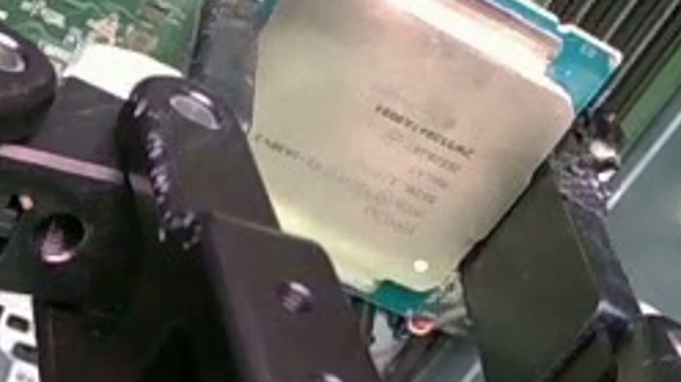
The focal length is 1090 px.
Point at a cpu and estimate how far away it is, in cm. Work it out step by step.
Location: (407, 155)
Endpoints: (259, 33), (523, 192)
Size in pixels = √((523 - 259)² + (192 - 33)²) = 308 px
Real size ≈ 4.3 cm
Distance = focal length × real size / size in pixels = 1090 × 4.3 / 308 = 15.2 cm
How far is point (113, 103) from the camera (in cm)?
11.5
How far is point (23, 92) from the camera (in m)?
0.10
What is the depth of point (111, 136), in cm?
10.9
